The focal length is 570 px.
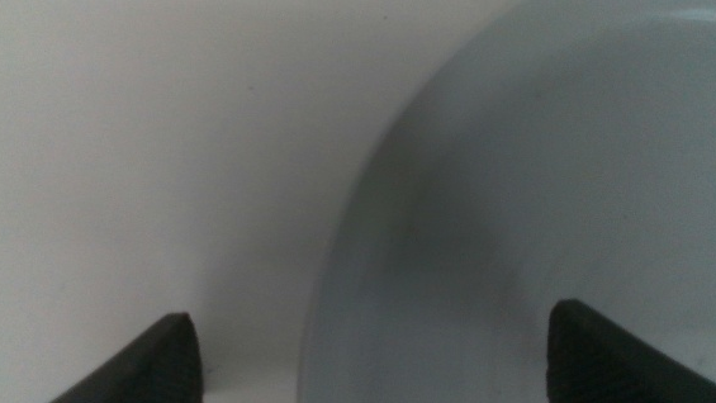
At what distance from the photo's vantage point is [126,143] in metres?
0.14

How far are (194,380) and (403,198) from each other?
0.06 m

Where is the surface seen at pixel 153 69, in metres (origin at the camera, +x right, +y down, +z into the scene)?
(-0.049, -0.032, 0.138)

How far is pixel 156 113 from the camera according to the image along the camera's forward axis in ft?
0.45

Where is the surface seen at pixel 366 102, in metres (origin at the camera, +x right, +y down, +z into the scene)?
(0.002, -0.024, 0.141)

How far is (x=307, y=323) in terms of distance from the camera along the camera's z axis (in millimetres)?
133

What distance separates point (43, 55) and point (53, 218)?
0.128 ft

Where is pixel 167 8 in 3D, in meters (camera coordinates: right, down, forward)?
(-0.046, -0.047, 0.140)

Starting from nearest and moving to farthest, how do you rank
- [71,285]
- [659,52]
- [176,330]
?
[176,330] → [71,285] → [659,52]

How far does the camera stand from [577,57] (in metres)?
0.15

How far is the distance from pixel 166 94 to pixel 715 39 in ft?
0.46

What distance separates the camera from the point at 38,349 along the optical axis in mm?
127

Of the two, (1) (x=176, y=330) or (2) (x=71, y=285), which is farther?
(2) (x=71, y=285)

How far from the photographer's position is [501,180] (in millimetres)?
141

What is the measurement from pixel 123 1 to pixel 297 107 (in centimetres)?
4.9

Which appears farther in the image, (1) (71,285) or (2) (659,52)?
(2) (659,52)

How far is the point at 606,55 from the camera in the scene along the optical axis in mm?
148

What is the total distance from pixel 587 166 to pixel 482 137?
0.03 meters

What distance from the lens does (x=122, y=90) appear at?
13.6 cm

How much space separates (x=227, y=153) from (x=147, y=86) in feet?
0.08

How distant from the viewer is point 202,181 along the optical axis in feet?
0.44

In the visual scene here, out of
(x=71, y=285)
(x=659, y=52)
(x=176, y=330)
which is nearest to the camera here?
(x=176, y=330)

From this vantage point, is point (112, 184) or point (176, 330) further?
point (112, 184)
